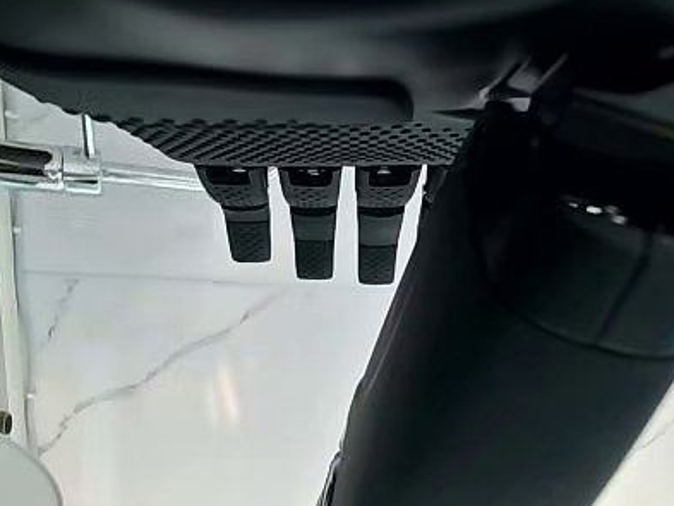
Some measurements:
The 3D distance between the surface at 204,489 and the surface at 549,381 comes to 77.3cm.
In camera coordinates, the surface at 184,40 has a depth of 5.6cm.
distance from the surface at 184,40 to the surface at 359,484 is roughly 6.3cm
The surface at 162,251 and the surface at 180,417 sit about 23.0cm from each other.
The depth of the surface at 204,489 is 72.8cm.
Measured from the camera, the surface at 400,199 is 15.3cm away.
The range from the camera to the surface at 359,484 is 7.6cm.
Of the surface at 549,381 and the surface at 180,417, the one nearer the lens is the surface at 549,381.
